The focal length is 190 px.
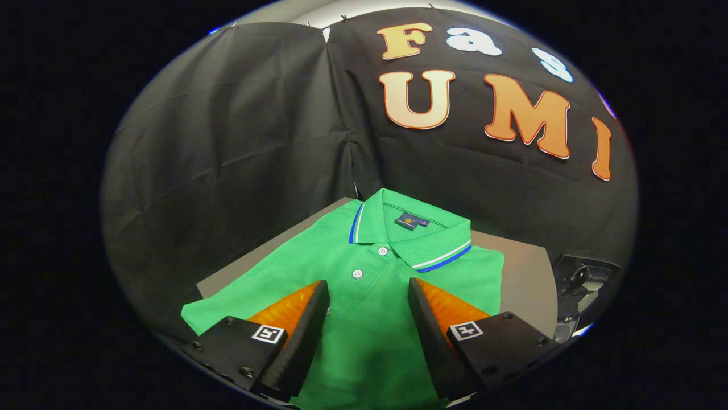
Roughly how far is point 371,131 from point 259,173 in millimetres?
588

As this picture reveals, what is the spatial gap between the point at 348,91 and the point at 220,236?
3.312 ft

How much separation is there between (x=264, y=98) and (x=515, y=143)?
1.02m

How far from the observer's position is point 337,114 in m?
0.82

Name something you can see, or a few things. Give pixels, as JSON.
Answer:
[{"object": "green polo shirt", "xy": [364, 273]}, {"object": "grey table", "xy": [526, 279]}]

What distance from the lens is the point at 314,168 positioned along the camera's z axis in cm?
86.1

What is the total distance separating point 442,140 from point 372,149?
38.6 centimetres

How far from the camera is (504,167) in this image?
0.56 meters

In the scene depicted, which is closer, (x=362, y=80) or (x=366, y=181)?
(x=362, y=80)

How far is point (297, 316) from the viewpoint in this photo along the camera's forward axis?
0.09 metres

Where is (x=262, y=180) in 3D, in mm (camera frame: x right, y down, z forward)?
(-454, -157, 693)

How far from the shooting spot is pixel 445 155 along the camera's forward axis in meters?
0.71

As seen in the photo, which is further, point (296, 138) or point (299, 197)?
point (299, 197)

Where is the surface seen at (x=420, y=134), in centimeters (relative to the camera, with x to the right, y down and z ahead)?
(22.4, -39.3, 72.2)

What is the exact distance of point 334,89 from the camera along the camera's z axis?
2.440 feet

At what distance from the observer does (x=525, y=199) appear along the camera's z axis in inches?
21.89

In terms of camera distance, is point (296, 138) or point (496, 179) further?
point (296, 138)

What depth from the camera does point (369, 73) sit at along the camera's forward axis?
66.3 centimetres
